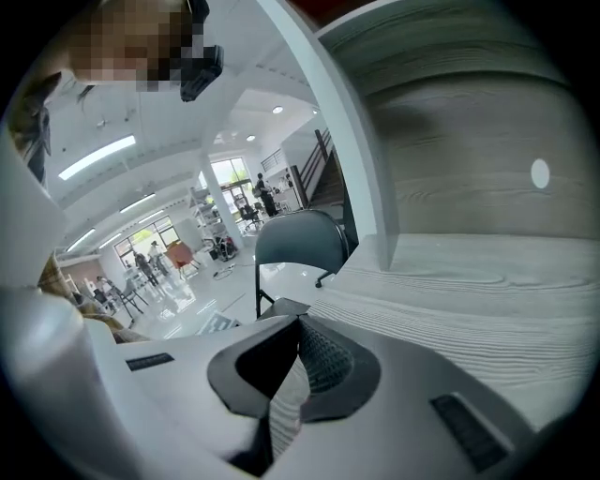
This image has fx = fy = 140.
- pixel [218, 251] camera distance: 3052 millimetres.
- lens-to-pixel [369, 238] distance: 298 millimetres.
- which farther pixel [361, 247] or pixel [252, 216]: Pixel [252, 216].
- z offset pixel [371, 217] from pixel [418, 154]: 127 millimetres.
- distance camera to pixel [231, 233]: 3267 millimetres.
- 3D distance between pixel [418, 154] and pixel [361, 247]: 202 millimetres.
